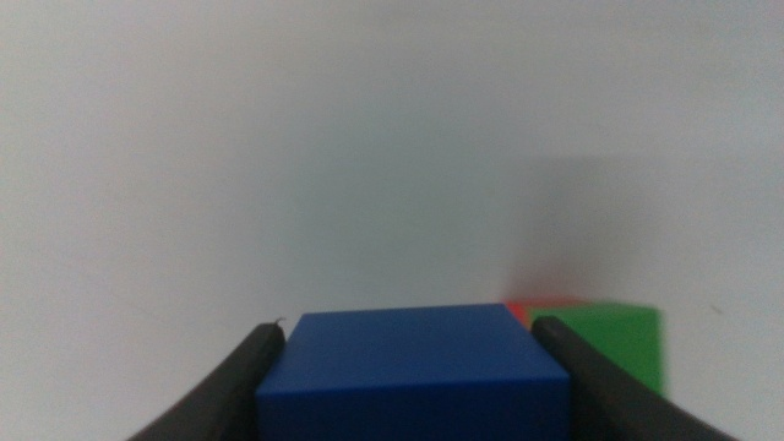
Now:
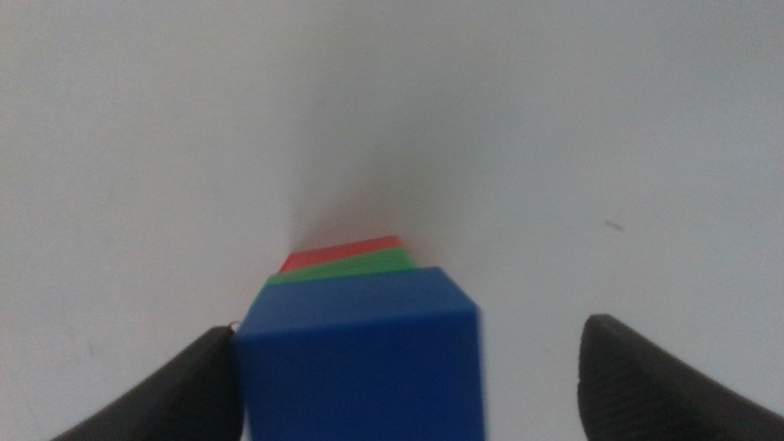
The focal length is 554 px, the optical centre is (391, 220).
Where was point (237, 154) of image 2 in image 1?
[492, 227]
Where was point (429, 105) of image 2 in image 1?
[616, 213]
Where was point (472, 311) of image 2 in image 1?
moved
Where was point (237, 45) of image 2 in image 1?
[504, 158]
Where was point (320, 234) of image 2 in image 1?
[536, 289]
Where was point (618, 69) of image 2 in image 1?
[737, 208]
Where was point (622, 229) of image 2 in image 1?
[734, 317]
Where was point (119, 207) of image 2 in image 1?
[412, 250]
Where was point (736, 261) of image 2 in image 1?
out of view
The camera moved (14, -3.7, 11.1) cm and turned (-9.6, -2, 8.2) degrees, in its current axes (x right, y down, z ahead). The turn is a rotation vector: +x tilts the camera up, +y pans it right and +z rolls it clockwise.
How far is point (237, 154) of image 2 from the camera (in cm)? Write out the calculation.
Same point in image 1: (492, 227)
Lens distortion: small
Corrected for the turn = (492, 227) rotated by (9.6, 2, -8.2) degrees = (507, 117)
Shift in x = 507 - 237 = 270 px
Pixels from centre = 507 - 391 = 116 px
Depth = (focal length × move right - pixels from centre × move ahead) / shift = (554 × 14 - 116 × 11.1) / 270 = (7756 - 1287.6) / 270 = 6468.4 / 270 = 24.0 cm
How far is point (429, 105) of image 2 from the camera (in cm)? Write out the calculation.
Same point in image 1: (616, 213)
Lens distortion: small
Corrected for the turn = (616, 213) rotated by (9.6, 2, -8.2) degrees = (634, 84)
Shift in x = 634 - 429 = 205 px
Pixels from centre = 634 - 391 = 243 px
Depth = (focal length × move right - pixels from centre × move ahead) / shift = (554 × 14 - 243 × 11.1) / 205 = (7756 - 2697.3) / 205 = 5058.7 / 205 = 24.7 cm
